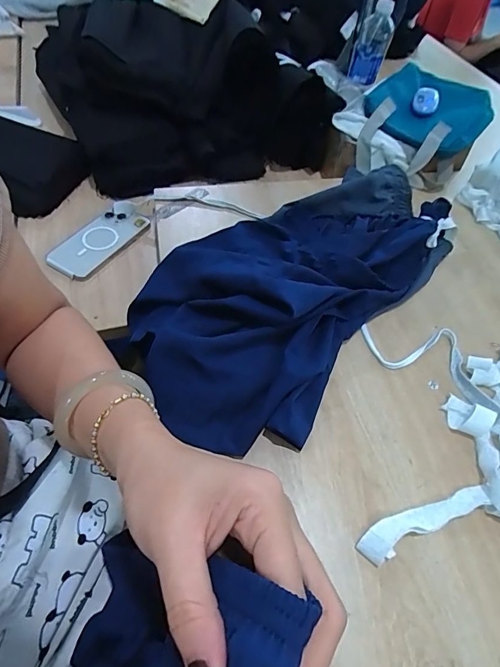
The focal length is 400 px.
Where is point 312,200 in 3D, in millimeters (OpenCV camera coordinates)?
(93, -198, 596)

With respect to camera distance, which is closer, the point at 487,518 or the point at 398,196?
the point at 487,518

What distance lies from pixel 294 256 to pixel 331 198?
16.2cm

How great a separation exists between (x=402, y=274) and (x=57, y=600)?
0.50 m

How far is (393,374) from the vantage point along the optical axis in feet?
1.55

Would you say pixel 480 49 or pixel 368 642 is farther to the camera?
pixel 480 49

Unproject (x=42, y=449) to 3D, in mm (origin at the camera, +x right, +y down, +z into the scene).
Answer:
(-198, 110, 372)

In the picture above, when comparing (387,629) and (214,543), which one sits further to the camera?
(387,629)

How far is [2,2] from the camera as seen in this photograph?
1060mm

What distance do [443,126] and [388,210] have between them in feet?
0.61

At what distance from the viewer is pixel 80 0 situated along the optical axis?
105.7cm

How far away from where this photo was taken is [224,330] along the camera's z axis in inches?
16.82

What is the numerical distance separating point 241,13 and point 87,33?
0.921 ft

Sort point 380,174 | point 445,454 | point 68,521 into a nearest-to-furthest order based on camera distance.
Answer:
1. point 68,521
2. point 445,454
3. point 380,174

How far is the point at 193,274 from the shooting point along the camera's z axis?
468 millimetres

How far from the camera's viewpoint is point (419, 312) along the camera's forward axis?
53.5 cm

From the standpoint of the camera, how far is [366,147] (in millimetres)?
666

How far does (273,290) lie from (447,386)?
0.24 meters

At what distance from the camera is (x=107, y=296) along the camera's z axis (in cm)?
55.6

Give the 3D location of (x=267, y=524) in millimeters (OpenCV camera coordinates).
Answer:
(7, 79, 163)

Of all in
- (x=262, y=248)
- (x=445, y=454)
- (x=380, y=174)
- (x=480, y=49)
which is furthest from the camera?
(x=480, y=49)

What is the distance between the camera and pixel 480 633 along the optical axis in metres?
0.33

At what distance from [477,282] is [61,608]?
0.62 meters
